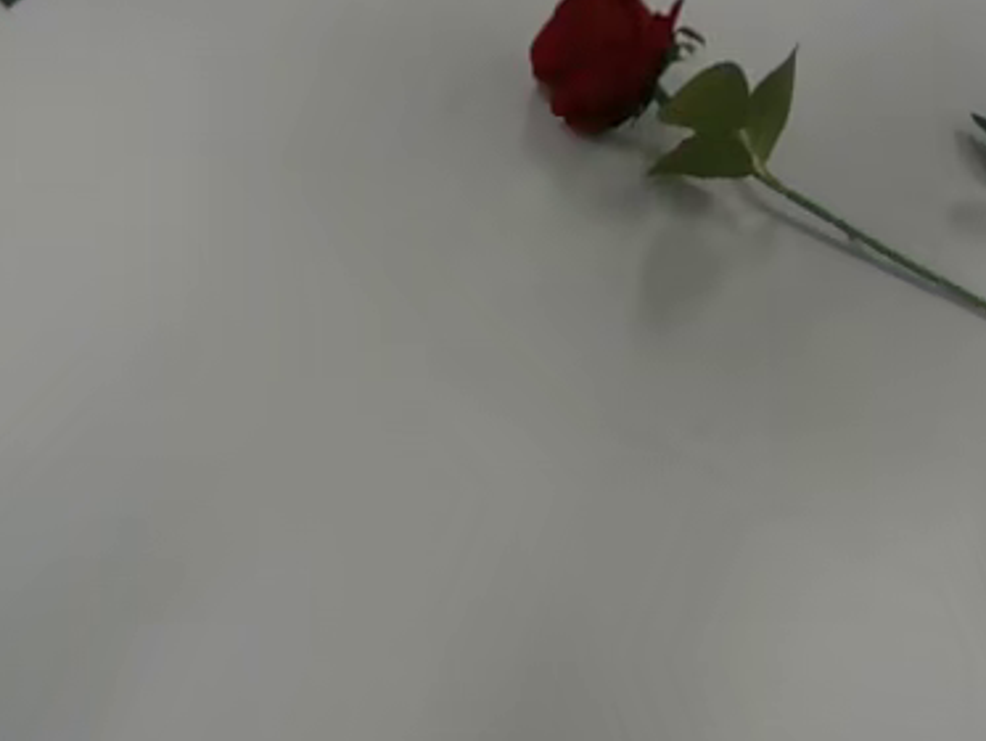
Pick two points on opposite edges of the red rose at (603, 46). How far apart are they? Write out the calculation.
Real span: about 6.0 cm
Endpoints: (555, 14), (656, 82)
Span in pixels = sqrt((656 - 555)^2 + (82 - 14)^2) = 122 px
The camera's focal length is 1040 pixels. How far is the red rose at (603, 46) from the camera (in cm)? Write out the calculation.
Depth = focal length * real span / span in pixels = 1040 * 6.0 / 122 = 51.1 cm
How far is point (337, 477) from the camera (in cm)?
39.6
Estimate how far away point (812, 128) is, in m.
0.60
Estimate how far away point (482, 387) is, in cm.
43.8
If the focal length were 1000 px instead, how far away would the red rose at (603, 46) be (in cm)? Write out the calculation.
Depth = focal length * real span / span in pixels = 1000 * 6.0 / 122 = 49.2 cm
